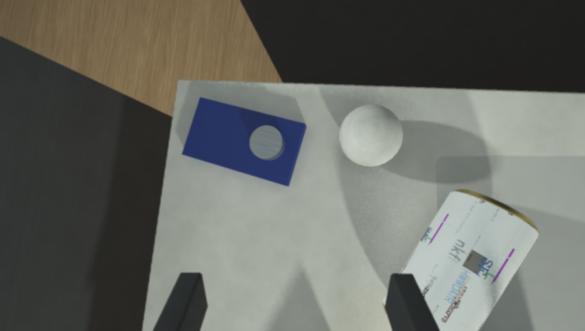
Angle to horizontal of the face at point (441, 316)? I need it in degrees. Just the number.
8
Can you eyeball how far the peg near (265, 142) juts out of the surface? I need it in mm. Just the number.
14
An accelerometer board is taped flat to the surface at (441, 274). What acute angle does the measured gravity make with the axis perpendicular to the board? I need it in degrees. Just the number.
33
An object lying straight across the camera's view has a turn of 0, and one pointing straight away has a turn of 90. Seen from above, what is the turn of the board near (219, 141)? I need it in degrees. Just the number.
17
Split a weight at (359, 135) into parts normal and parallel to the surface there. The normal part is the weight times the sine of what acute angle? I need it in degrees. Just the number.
64
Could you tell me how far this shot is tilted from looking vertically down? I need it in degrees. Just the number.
12
